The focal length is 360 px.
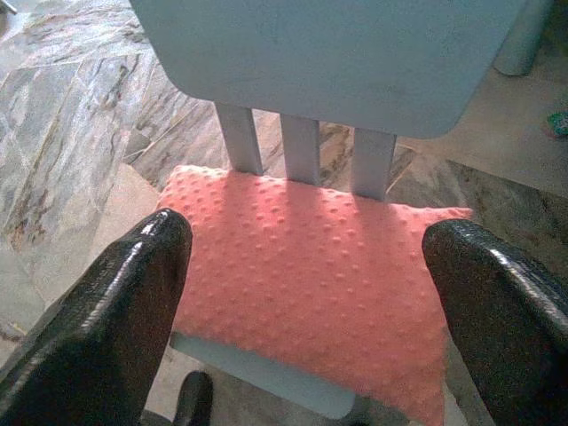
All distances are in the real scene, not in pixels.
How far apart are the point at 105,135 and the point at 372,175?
0.95 meters

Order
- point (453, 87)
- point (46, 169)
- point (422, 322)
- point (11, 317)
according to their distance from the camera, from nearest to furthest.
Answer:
point (453, 87) → point (422, 322) → point (11, 317) → point (46, 169)

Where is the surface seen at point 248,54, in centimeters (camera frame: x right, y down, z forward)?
(-3.9, -15.0, 35.6)

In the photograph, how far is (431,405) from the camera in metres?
0.36

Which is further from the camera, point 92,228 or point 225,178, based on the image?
point 92,228

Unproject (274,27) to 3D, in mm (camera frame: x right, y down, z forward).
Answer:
(-11, -160, 321)

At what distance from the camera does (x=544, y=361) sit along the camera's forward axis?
0.197 ft

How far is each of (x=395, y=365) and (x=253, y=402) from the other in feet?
1.47

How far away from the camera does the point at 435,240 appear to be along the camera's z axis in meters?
0.10

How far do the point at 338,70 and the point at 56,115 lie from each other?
46.47 inches

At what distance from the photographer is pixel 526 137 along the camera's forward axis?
854 mm

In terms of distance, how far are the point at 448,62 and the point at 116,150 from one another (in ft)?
3.26

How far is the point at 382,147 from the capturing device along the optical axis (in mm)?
393

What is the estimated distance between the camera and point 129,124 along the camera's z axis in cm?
109.4

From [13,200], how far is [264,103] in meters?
1.02

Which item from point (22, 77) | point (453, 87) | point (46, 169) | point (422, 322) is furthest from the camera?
point (22, 77)

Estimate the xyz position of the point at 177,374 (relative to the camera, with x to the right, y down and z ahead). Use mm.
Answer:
(-230, 356, 754)

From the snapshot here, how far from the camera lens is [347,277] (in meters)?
0.39

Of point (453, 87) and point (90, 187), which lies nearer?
point (453, 87)

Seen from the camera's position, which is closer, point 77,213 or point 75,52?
point 77,213

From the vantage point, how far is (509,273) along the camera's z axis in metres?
0.07

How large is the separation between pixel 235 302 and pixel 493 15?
35.5 cm

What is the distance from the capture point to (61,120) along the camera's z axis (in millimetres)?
1163
